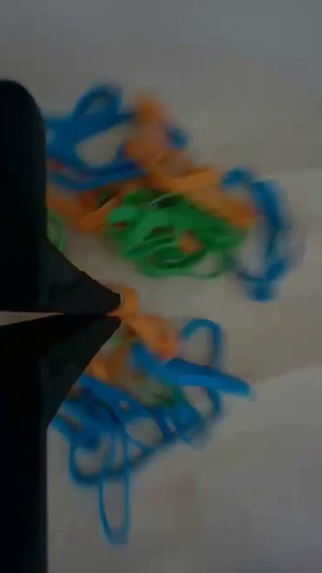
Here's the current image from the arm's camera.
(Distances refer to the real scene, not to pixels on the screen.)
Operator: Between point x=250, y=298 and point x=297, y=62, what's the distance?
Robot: Approx. 6.2 in.
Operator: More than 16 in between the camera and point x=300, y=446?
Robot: No.
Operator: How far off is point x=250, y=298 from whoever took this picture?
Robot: Approx. 7.1 in.
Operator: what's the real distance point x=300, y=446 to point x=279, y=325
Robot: Approx. 3.3 in.
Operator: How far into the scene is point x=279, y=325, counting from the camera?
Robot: Approx. 7.3 in.
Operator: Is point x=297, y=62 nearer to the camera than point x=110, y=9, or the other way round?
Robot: Point x=110, y=9.
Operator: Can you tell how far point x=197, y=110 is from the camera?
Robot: Approx. 6.6 in.
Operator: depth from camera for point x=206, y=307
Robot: Approx. 6.7 in.
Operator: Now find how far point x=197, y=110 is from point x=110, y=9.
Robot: Approx. 2.6 in.
